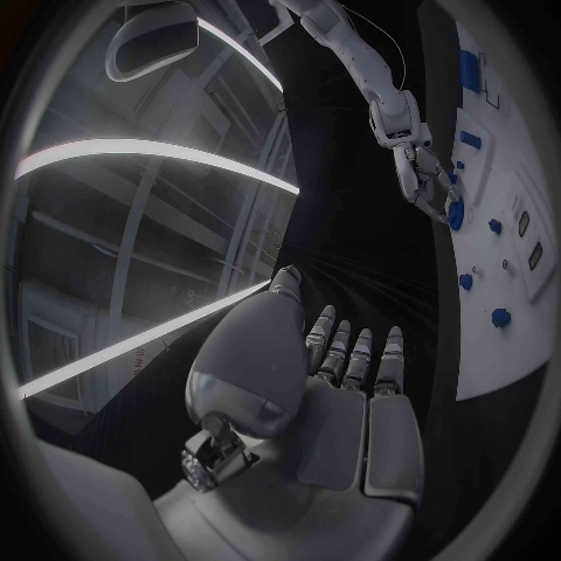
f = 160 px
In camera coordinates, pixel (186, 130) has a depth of 176 cm.
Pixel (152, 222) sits 170 cm from the camera.
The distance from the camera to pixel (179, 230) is 199 cm.
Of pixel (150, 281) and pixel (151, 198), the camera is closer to pixel (151, 198).
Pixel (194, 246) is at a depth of 222 cm.
